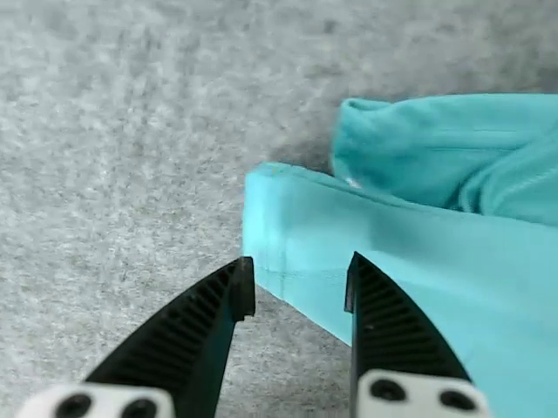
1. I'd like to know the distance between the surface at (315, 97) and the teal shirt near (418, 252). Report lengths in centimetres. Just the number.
7.0
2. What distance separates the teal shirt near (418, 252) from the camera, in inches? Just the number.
5.9
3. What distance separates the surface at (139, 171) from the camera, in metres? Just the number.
0.151
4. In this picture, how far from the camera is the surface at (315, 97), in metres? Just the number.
0.135
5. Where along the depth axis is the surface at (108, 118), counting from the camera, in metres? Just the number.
0.141
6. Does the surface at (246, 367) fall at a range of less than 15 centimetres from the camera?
Nope
